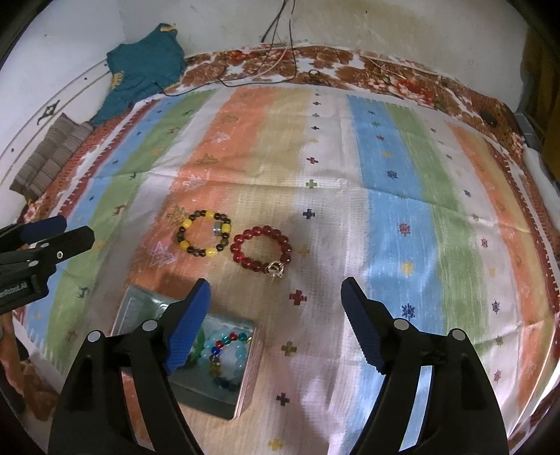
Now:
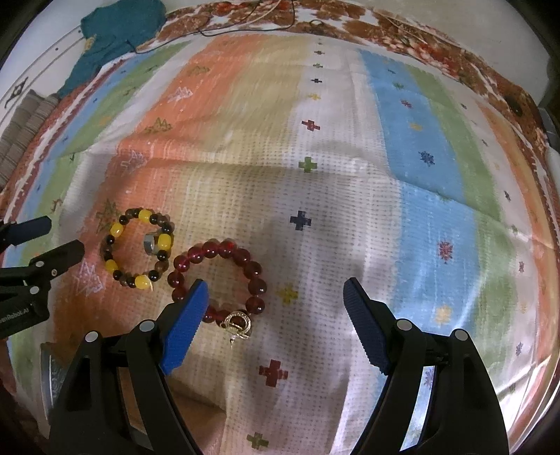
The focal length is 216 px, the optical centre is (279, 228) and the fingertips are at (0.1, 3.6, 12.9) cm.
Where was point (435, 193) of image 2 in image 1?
[394, 195]
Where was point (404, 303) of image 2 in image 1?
[376, 258]
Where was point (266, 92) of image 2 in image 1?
[282, 138]
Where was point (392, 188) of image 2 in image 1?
[362, 193]
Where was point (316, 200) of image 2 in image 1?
[317, 202]
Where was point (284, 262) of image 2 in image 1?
[301, 235]
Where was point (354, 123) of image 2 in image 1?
[340, 156]
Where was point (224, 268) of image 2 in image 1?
[265, 242]
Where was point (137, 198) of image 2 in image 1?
[201, 204]
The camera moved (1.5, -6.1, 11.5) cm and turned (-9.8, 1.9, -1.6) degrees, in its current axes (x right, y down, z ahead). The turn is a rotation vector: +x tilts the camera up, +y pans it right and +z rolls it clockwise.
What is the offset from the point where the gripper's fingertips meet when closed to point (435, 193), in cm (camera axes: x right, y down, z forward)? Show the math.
Match in image 1: (394, 195)
Lens distortion: too large to triangulate
Estimated depth ≈ 17.0 cm
Right of the camera ≈ 15.4 cm
Down from the camera ≈ -3.5 cm
Offset = (right, down, depth) - fingertips = (15.4, -3.5, 17.0) - (0.1, 3.6, 12.9) = (15.3, -7.1, 4.1) cm
If I closed now, would that point be between the fingertips? no
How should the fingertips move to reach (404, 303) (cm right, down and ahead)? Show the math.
Match in image 1: (376, 258)
Lens distortion: too large to triangulate
Estimated depth ≈ 13.9 cm
Right of the camera ≈ 9.7 cm
Down from the camera ≈ 5.8 cm
Offset = (right, down, depth) - fingertips = (9.7, 5.8, 13.9) - (0.1, 3.6, 12.9) = (9.6, 2.2, 1.0) cm
If I closed now, would that point be between the fingertips? no
